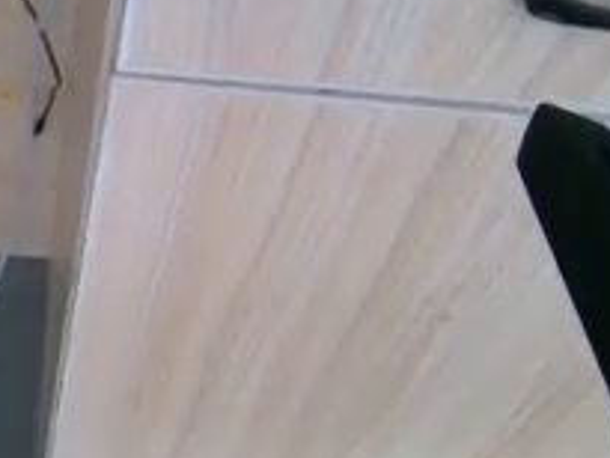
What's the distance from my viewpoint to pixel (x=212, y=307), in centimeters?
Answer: It's roughly 57.2 cm from the lens.
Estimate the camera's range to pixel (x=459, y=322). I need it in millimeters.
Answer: Maybe 612 mm.
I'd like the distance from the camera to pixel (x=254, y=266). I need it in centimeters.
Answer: Depth: 54.7 cm.
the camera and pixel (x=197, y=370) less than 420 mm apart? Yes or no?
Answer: No
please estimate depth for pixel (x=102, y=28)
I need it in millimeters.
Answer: Around 422 mm.
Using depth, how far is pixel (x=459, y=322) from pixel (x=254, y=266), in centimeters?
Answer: Somewhere around 13.6 cm.
